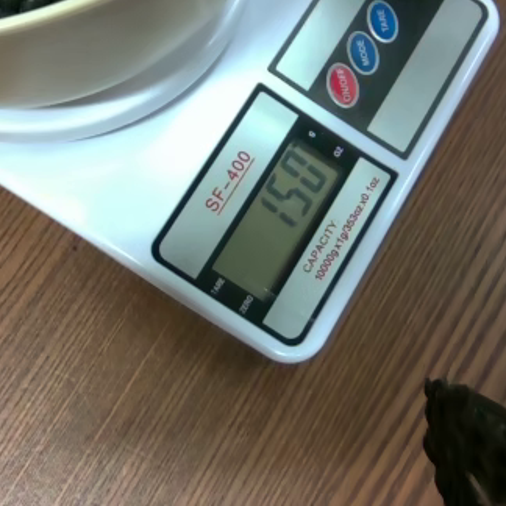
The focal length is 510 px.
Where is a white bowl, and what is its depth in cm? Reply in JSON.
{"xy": [32, 60], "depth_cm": 9.5}
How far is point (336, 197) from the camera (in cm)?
16.6
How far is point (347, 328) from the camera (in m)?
0.17
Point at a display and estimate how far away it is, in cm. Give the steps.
Pixel: (281, 216)
Opposite edges: (239, 287), (320, 155)
Span in the image = sqrt((320 - 239)^2 + (287 - 155)^2) = 155 px
True span ≈ 5.1 cm
Depth = focal length * true span / span in the image = 510 * 5.1 / 155 = 16.8 cm
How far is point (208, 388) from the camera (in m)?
0.17
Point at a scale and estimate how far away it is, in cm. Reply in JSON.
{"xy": [228, 169], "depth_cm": 16.3}
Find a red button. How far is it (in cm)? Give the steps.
Pixel: (344, 85)
Opposite edges: (343, 64), (343, 106)
Span in the image = 106 - 64 = 42 px
True span ≈ 1.5 cm
Depth = focal length * true span / span in the image = 510 * 1.5 / 42 = 18.2 cm
